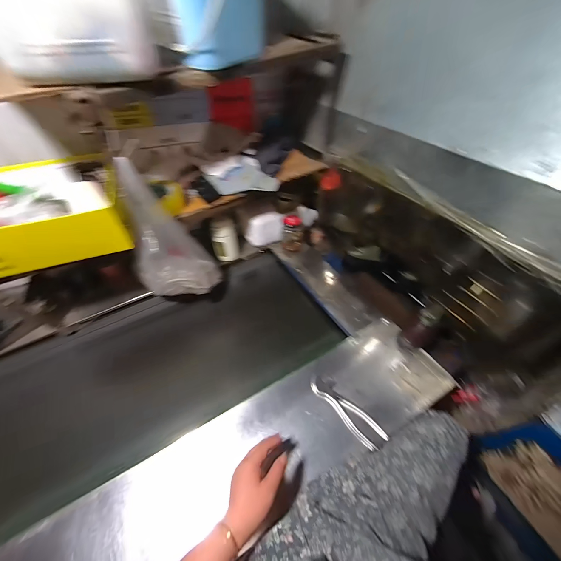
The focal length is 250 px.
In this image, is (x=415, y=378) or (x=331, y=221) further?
(x=331, y=221)

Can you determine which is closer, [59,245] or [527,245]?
[527,245]

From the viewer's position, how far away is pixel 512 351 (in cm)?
81.3

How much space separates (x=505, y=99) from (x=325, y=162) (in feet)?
1.44

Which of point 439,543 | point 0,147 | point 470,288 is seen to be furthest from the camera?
point 470,288

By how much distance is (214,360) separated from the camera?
2.692 ft

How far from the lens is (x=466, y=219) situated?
0.55 m

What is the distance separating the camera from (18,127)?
0.64 metres

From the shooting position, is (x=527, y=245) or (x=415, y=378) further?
(x=415, y=378)

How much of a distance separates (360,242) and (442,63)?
1.872 ft

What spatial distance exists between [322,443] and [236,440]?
18.8 cm

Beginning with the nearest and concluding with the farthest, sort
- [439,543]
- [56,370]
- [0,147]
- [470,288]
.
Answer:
[439,543], [0,147], [56,370], [470,288]

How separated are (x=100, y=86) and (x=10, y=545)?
80.7 centimetres

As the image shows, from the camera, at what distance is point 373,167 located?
70.0 cm

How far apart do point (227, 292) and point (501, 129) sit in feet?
2.59

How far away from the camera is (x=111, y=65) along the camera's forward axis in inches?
16.58

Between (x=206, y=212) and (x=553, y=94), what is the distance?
73.5cm

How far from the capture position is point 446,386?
605 millimetres

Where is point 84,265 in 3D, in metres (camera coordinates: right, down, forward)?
(-0.640, -0.049, 0.827)

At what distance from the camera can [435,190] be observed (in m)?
0.58

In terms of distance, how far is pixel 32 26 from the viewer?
35.7cm

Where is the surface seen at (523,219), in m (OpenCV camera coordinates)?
(0.453, -0.113, 0.471)

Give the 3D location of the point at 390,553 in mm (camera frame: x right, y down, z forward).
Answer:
(164, 406, 375)
